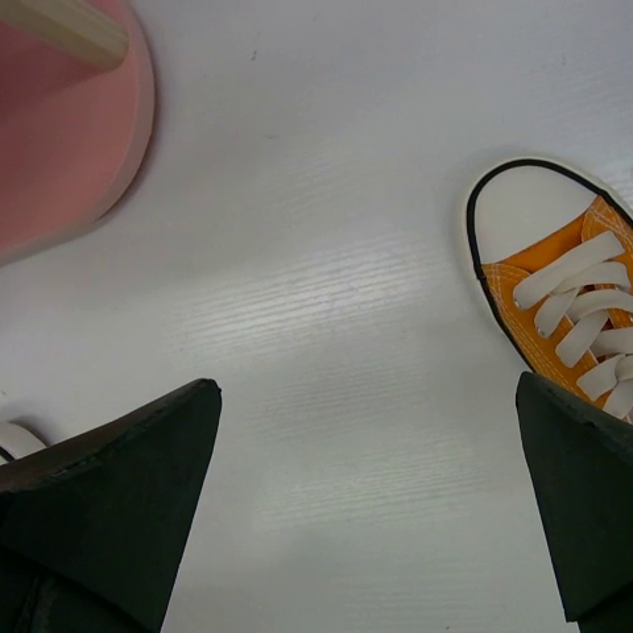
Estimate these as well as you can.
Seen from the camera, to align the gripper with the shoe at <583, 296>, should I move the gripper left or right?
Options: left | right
right
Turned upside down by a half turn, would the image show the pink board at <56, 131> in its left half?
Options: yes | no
no
